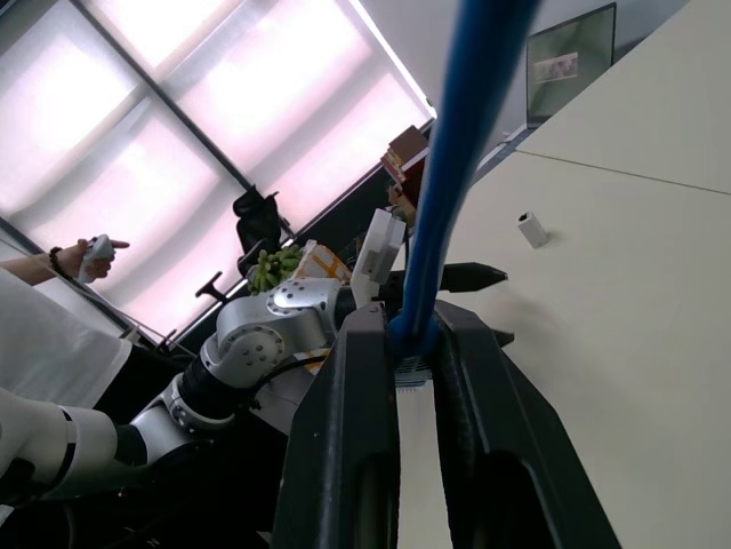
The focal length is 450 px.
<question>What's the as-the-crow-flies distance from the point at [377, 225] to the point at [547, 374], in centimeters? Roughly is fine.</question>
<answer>Approximately 17 cm</answer>
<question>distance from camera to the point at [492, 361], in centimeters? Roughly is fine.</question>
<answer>Approximately 7 cm</answer>
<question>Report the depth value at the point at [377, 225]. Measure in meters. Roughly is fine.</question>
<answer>Approximately 0.33 m</answer>
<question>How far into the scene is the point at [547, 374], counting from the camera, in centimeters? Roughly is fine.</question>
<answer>Approximately 34 cm</answer>
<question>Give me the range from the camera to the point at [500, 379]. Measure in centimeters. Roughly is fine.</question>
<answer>Approximately 7 cm</answer>
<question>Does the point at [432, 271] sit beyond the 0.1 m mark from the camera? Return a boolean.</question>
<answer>False</answer>
